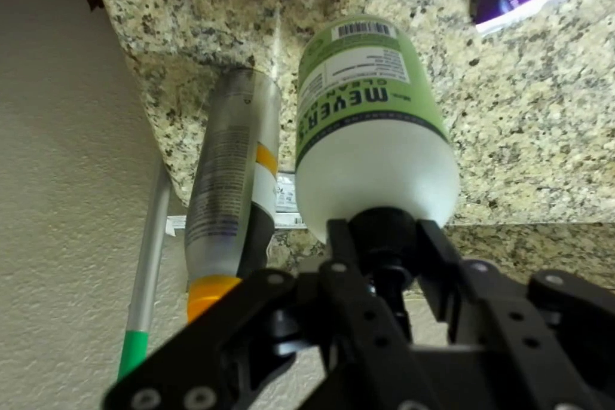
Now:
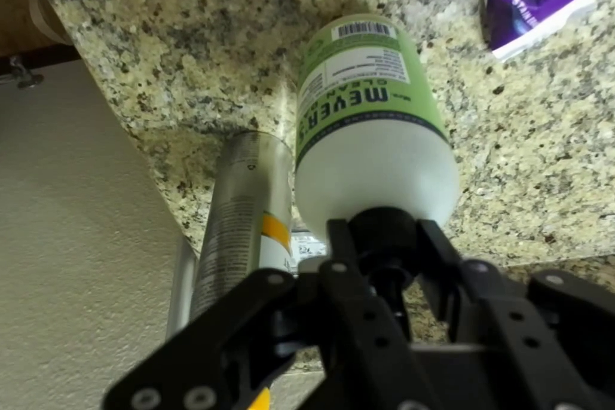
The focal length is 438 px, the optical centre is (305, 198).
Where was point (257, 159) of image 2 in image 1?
[252, 95]
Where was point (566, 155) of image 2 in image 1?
[520, 129]
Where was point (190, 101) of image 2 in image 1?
[194, 30]
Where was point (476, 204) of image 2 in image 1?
hidden
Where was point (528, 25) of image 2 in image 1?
[510, 6]
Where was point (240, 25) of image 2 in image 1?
out of view
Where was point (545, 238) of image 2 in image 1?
[489, 203]
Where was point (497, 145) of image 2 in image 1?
[464, 113]
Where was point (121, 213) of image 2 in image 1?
[89, 139]
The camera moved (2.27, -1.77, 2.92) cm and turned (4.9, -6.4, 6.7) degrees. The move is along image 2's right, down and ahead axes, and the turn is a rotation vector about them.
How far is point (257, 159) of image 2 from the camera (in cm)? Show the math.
Match in image 1: (252, 95)
Lens distortion: small
Corrected for the turn = (252, 95) rotated by (-4.9, 6.4, -6.7) degrees = (292, 138)
Disparity in x = 292 − 257 = 35 px
Pixels from centre = 292 − 305 = -13 px
Depth = (focal length × move right − pixels from centre × move ahead) / disparity = (438 × 2.27 − (-13) × 2.92) / 35 = (994.26 − (-37.96)) / 35 = 1032.22 / 35 = 29.5 cm
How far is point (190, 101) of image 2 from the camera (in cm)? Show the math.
Match in image 1: (194, 30)
Lens distortion: small
Corrected for the turn = (194, 30) rotated by (-4.9, 6.4, -6.7) degrees = (231, 85)
Disparity in x = 231 − 190 = 41 px
Pixels from centre = 231 − 305 = -74 px
Depth = (focal length × move right − pixels from centre × move ahead) / disparity = (438 × 2.27 − (-74) × 2.92) / 41 = (994.26 − (-216.08)) / 41 = 1210.34 / 41 = 29.5 cm
